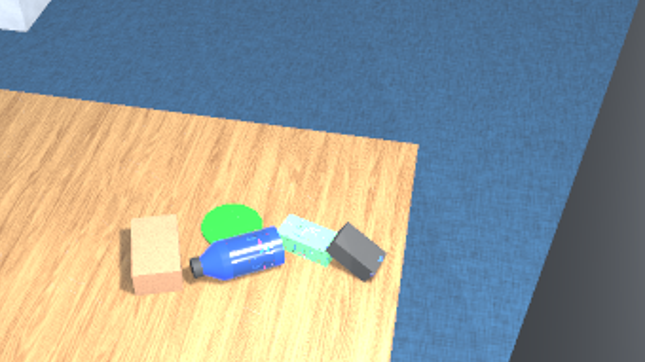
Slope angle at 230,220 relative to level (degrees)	0°
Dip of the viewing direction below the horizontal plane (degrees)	44°
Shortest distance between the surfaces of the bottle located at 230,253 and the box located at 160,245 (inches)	0.5 inches
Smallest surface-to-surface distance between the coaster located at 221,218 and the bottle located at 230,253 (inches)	0.6 inches
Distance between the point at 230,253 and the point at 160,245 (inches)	4.2 inches
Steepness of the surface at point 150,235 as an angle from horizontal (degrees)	0°
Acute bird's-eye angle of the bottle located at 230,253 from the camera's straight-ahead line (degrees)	66°
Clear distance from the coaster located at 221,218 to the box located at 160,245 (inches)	1.4 inches
